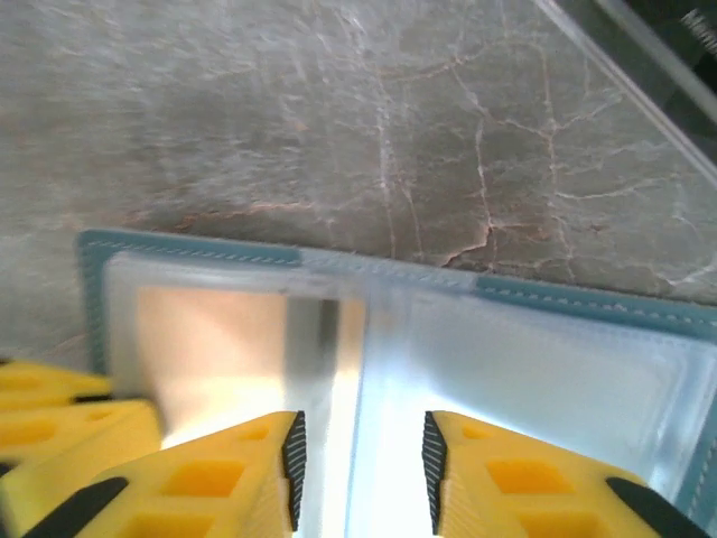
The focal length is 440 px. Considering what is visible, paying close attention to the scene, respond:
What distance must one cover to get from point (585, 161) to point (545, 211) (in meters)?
0.012

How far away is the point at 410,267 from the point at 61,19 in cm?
10.7

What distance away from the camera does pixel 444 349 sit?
104 mm

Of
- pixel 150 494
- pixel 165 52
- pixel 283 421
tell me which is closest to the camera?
pixel 150 494

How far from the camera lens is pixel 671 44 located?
7.2 centimetres

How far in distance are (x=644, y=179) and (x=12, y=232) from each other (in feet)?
0.558

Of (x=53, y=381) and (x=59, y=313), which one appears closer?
(x=53, y=381)

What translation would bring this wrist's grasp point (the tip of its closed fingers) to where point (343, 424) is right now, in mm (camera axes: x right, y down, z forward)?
(-5, 6, 21)

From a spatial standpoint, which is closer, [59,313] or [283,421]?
[283,421]

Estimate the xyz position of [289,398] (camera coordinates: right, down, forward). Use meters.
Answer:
(-0.020, 0.036, 0.117)

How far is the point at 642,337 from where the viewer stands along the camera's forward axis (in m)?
0.093

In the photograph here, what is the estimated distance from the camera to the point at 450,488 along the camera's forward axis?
7.3 centimetres

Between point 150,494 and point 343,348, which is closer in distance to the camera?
point 150,494

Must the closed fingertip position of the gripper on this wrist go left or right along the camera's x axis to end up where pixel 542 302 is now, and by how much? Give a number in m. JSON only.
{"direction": "right", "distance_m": 0.040}

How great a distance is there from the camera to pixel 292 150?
104mm

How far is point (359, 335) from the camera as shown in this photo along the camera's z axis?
0.358 ft

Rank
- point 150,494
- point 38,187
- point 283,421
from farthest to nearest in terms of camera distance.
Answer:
point 38,187 → point 283,421 → point 150,494

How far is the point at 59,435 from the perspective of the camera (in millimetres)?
88

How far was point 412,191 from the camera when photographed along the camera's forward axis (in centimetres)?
10.0

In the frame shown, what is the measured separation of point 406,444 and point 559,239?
6.2 centimetres

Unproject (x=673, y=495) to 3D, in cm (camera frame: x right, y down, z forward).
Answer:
(7.0, 5.2, 9.8)

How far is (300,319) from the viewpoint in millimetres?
112

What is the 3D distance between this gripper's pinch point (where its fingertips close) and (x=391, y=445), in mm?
21

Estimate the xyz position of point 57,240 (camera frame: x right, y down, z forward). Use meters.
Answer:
(-0.091, -0.007, 0.129)

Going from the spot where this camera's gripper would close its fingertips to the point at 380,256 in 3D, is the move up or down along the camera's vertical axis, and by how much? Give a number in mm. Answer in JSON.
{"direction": "up", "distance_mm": 37}

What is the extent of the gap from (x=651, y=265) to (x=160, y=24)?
0.124 m
